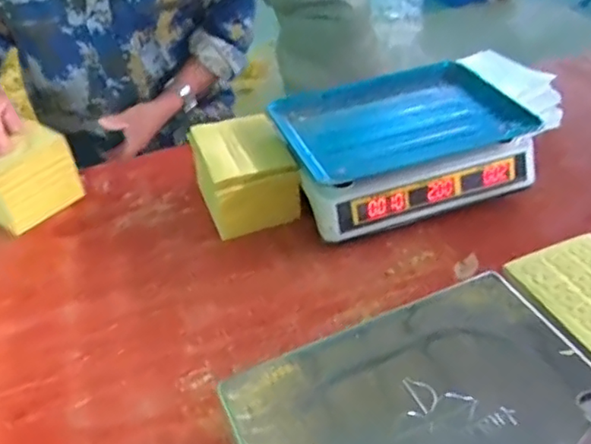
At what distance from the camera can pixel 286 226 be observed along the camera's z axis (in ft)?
2.720

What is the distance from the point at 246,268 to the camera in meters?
0.761

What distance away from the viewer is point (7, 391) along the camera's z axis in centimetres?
65.1

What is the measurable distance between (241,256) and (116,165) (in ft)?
1.195

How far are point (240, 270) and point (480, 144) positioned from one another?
372 mm

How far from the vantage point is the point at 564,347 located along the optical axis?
0.520 meters

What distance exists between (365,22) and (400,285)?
70.12 inches

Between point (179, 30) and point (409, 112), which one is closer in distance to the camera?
point (409, 112)

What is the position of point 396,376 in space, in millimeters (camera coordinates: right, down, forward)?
(86, 133, 511)

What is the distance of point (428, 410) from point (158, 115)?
2.599 feet

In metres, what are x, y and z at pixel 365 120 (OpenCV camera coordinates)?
(0.101, -0.147, 0.864)

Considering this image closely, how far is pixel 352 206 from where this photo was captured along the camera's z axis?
2.494ft

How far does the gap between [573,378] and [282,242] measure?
1.347 feet

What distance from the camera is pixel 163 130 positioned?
1.175 meters

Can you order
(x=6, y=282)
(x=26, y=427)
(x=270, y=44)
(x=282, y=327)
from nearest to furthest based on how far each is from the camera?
1. (x=26, y=427)
2. (x=282, y=327)
3. (x=6, y=282)
4. (x=270, y=44)

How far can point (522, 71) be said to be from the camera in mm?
991

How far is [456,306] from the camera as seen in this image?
0.553m

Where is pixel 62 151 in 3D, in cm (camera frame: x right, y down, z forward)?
(-34.4, -10.4, 88.0)

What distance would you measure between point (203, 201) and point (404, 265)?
0.314 m

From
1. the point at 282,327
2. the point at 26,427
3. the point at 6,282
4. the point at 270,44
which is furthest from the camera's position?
the point at 270,44

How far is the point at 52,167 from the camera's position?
2.833 feet

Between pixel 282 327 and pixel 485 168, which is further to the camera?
pixel 485 168

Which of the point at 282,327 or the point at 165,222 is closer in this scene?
the point at 282,327
